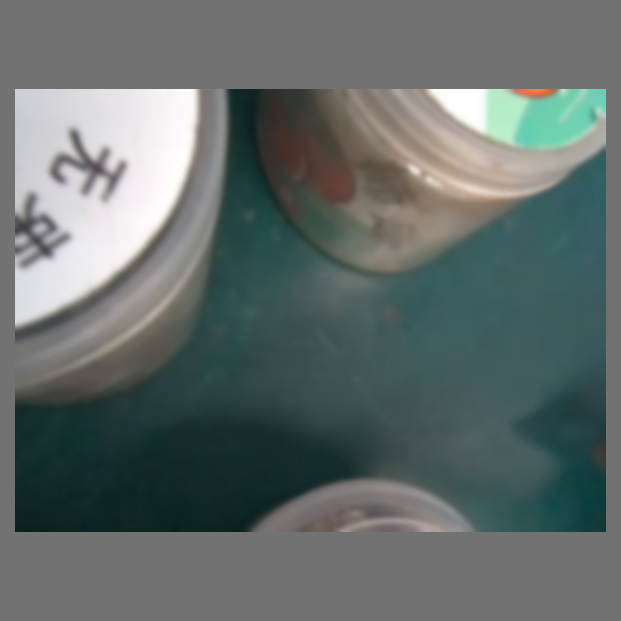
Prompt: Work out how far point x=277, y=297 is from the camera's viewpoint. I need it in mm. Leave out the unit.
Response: 175

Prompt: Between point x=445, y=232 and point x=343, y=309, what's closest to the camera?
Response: point x=445, y=232

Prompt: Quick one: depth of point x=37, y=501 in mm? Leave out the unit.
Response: 153

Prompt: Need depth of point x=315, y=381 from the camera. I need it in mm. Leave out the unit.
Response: 173

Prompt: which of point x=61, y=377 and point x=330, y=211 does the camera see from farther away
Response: point x=330, y=211

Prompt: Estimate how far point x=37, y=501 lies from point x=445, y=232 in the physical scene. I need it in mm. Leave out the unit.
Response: 134

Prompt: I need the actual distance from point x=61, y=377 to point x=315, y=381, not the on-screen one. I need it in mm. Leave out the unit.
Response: 94

